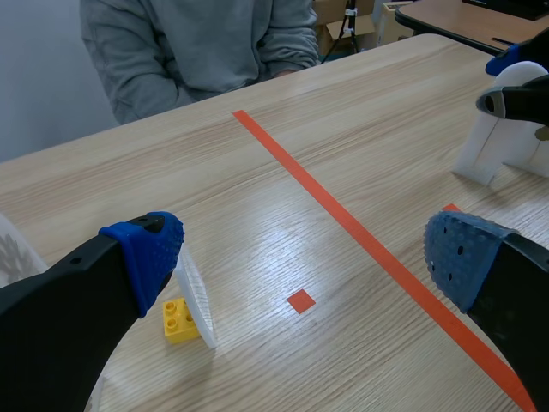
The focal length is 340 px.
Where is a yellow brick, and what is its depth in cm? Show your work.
Location: (180, 328)
Edges: (172, 301), (183, 340)
Apparent span = sqrt((183 - 172)**2 + (340 - 301)**2) = 41 px
Physical span ~ 3.5 cm
Depth = focal length * physical span / apparent span = 340 * 3.5 / 41 = 29.0 cm
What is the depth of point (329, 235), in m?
0.372
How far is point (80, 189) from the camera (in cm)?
42.3
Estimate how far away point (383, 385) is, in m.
0.269
